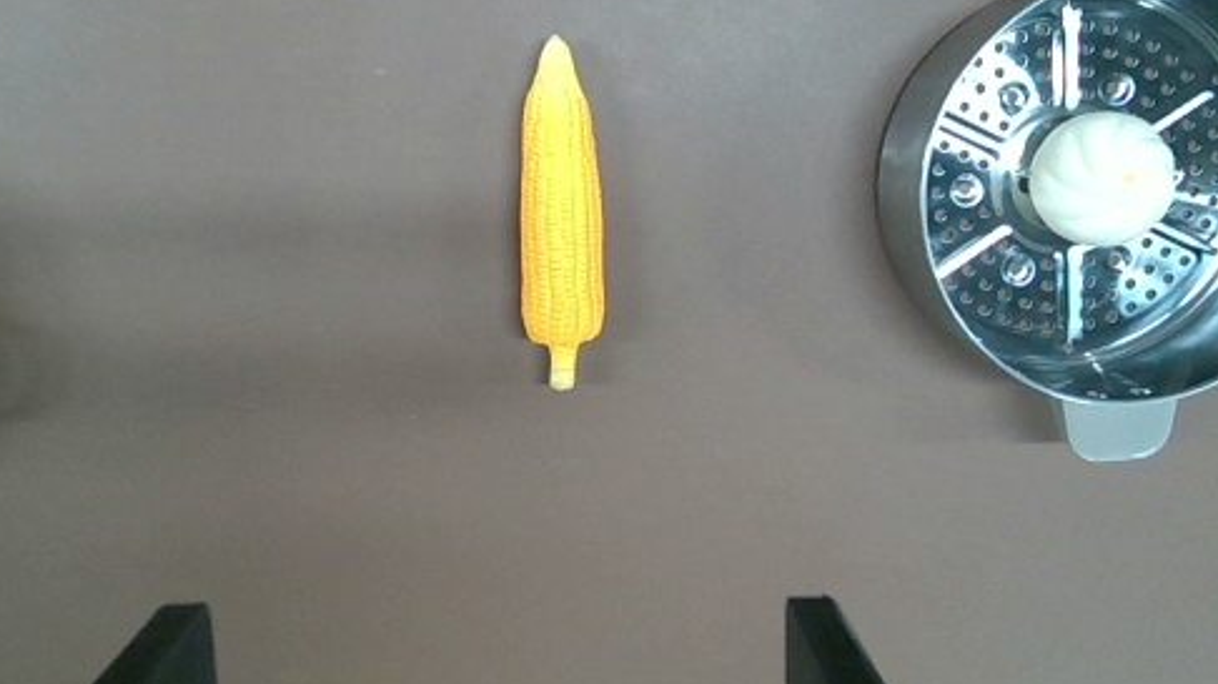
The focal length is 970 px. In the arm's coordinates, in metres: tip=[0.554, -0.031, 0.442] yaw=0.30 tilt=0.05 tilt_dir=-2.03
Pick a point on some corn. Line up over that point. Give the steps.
Corn: pixel (565, 226)
Where the gripper would land: (565, 263)
Error right in the picture ≈ 0.000 m
Error up in the picture ≈ 0.021 m
Picture right, in the arm's axes = (cos(yaw), sin(yaw)) = (cos(0.30), sin(0.30)) = (0.955, 0.296)
Picture up, in the arm's axes = (-sin(yaw), cos(yaw)) = (-0.296, 0.955)
Move = error right × picture right + error up × picture up = 0.000 × (0.955, 0.296) + 0.021 × (-0.296, 0.955) = (-0.006, 0.020) m
New position = tip + move = (0.554, -0.031) + (-0.006, 0.020) = (0.548, -0.011) m
Length of the move = √((-0.006)² + 0.020²) = 0.021 m
Lined up to begin with (within 0.02 m)? 0.021 ≥ 0.02, so no
